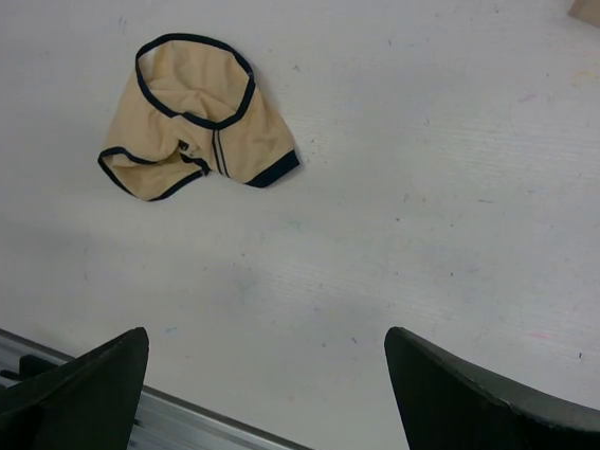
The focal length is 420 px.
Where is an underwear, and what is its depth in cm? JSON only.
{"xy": [193, 122], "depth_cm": 40.2}
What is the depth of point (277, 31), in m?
0.39
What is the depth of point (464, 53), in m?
0.33
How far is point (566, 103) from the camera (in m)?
0.31
